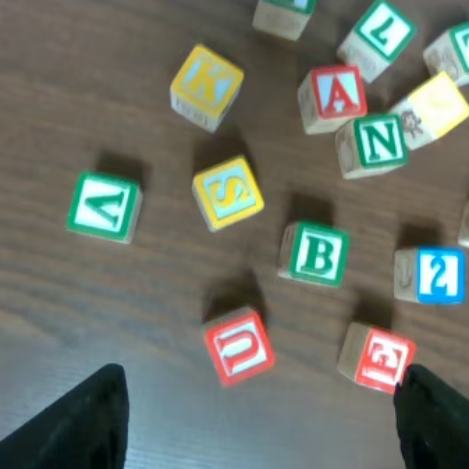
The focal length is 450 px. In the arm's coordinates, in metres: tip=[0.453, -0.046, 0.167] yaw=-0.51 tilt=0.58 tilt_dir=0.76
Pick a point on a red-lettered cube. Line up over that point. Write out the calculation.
Red-lettered cube: pixel (238, 347)
Spot straight below the gripper: (201, 316)
Gap right in the picture ≈ 0.018 m
Gap up in the picture ≈ -0.013 m
Picture right, in the arm's axes = (cos(yaw), sin(yaw)) = (cos(-0.51), sin(-0.51)) = (0.873, -0.488)
Picture up, in the arm's axes = (-sin(yaw), cos(yaw)) = (0.488, 0.873)
Move = gap right × picture right + gap up × picture up = 0.018 × (0.873, -0.488) + (-0.013) × (0.488, 0.873) = (0.009, -0.020) m
Target = tip + move = (0.453, -0.046) + (0.009, -0.020) = (0.462, -0.066) m
Length of the move = √(0.009² + (-0.020)²) = 0.022 m
Lined up already (within 0.02 m)? 0.022 ≥ 0.02, so no
